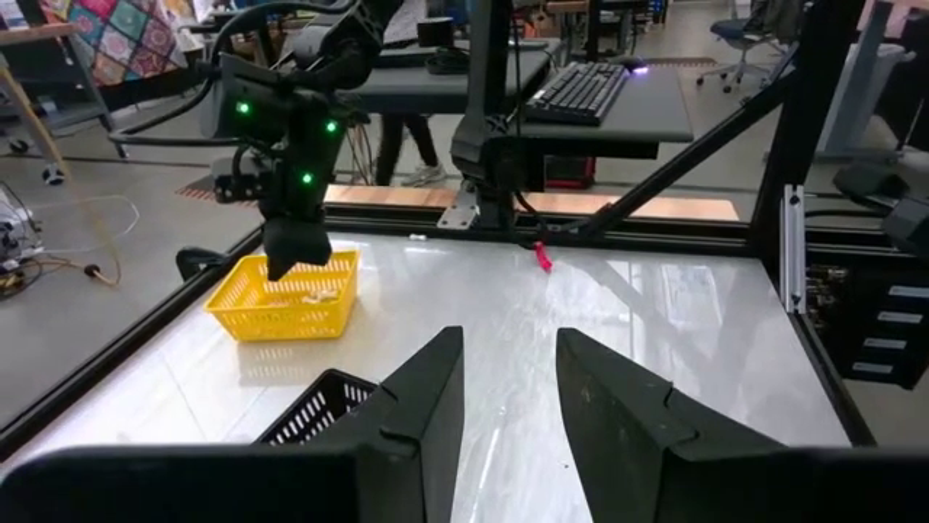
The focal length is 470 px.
**Question:** How far forward along the gripper's axis does the black basket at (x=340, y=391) sit relative to the gripper's fingertips?
**Answer:** 0.258 m

**Question:** In which direction and by how much should the end effector translate sideways to align with the black basket?
**Answer:** Left 0.125 m

